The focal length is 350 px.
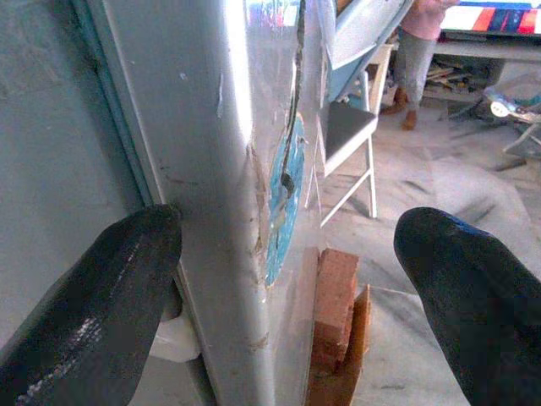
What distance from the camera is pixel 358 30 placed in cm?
70.1

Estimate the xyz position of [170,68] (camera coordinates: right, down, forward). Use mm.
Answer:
(-23, -31, 78)

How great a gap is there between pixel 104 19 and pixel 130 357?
7.1 centimetres

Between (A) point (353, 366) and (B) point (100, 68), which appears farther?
(A) point (353, 366)

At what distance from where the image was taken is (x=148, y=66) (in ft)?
0.257

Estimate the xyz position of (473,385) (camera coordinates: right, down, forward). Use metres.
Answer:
(0.040, 0.036, 0.069)

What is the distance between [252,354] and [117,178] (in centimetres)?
9.3

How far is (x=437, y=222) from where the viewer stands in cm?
8.4

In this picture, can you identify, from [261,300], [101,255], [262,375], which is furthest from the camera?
[262,375]

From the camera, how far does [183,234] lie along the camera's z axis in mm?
105

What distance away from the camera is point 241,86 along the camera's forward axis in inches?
3.31

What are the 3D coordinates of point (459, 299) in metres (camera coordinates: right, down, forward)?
(0.040, 0.020, 0.073)

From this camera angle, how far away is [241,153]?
0.094m

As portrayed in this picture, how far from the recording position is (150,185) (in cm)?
9.8

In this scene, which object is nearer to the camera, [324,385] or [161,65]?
[161,65]

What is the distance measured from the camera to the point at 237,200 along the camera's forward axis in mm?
96

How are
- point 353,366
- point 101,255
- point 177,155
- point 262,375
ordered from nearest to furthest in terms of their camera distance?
point 101,255, point 177,155, point 262,375, point 353,366

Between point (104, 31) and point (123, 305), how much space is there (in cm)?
5.9

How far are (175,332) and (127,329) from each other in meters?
0.085

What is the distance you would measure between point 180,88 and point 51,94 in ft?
0.118

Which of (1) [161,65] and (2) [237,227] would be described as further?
(2) [237,227]

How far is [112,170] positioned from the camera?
3.95 inches

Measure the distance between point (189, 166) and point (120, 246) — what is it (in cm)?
2.9
